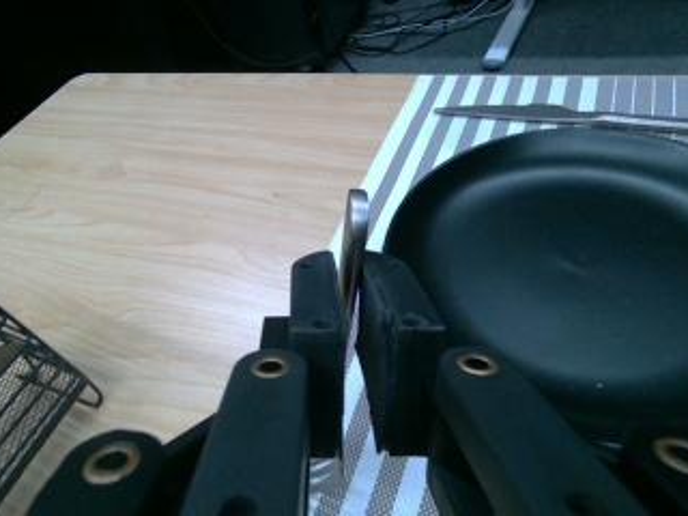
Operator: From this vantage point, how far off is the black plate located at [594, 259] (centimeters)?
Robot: It's roughly 27.6 centimeters from the lens.
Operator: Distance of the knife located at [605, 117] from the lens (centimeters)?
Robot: Maybe 35.6 centimeters.
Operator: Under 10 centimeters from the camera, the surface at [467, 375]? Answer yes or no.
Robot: Yes.
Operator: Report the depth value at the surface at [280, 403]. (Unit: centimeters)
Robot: About 6.1 centimeters from the camera.
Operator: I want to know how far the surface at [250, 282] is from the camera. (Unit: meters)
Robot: The camera is 0.323 meters from the surface at [250, 282].
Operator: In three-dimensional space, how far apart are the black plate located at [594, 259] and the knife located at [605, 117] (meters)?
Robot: I'd say 0.140 meters.
